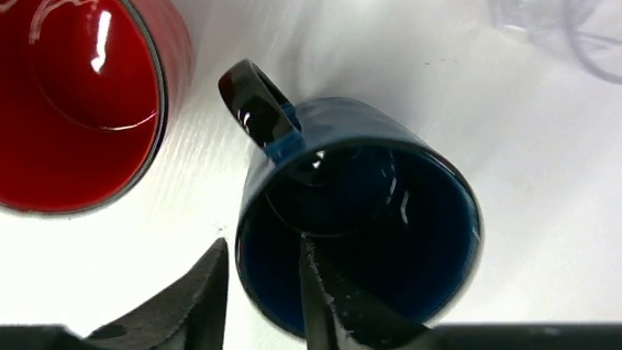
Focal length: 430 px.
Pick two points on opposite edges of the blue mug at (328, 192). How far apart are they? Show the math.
Physical size ~ 7.5 cm
Edge pixels: (243, 201), (464, 179)
Size in the image = sqrt((464 - 243)**2 + (201 - 179)**2) = 222 px
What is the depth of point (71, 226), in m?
0.245
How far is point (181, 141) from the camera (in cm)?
22.6
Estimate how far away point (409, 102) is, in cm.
21.9
